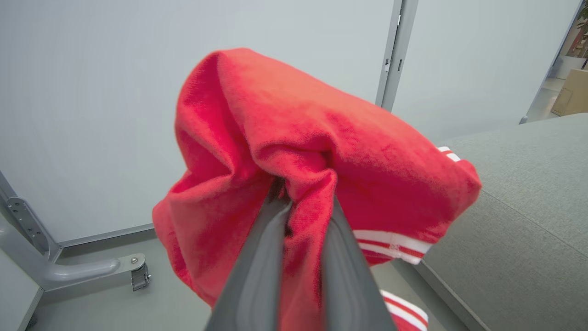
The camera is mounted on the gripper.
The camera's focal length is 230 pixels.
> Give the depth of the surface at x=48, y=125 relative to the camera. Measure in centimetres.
42.9 centimetres.
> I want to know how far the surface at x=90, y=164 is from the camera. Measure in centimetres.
49.5 centimetres.
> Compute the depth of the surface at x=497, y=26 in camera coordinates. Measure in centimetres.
75.4 centimetres.
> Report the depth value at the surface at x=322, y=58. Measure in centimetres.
58.1 centimetres.
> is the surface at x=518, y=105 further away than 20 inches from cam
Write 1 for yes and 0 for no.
1
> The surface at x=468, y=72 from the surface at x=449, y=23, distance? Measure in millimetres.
233 millimetres.
